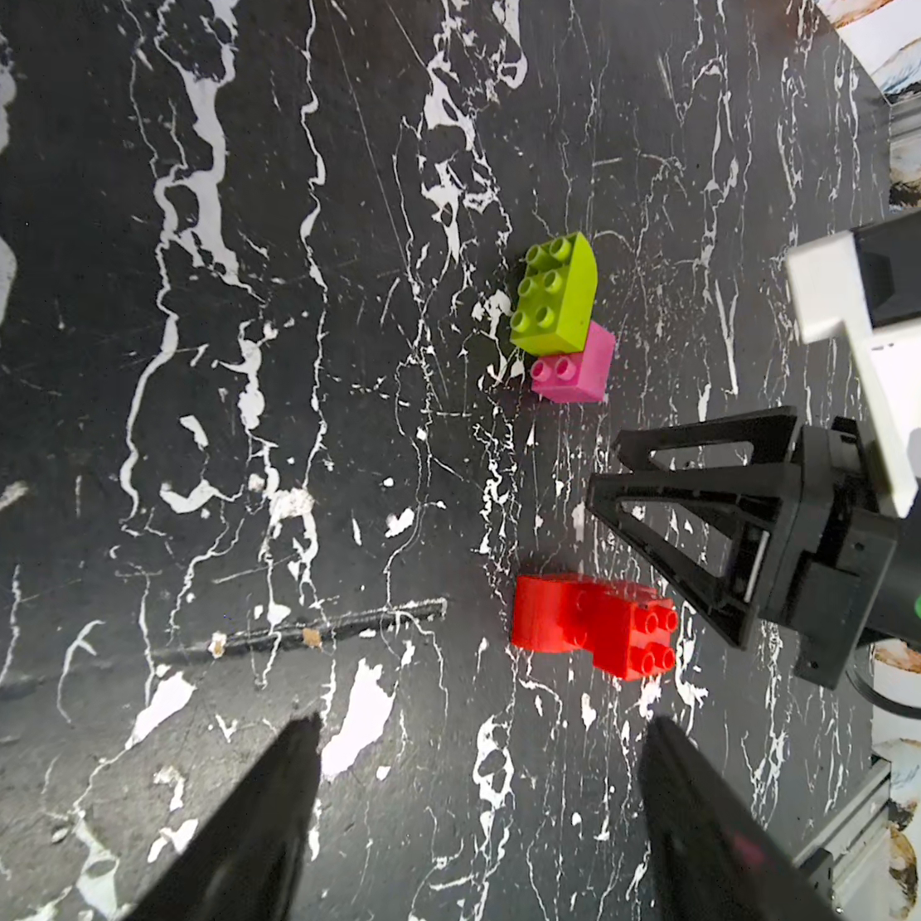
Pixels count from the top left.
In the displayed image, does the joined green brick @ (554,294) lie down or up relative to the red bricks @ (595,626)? Up.
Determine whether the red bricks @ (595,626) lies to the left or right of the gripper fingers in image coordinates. Right.
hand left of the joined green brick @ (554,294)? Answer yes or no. Yes.
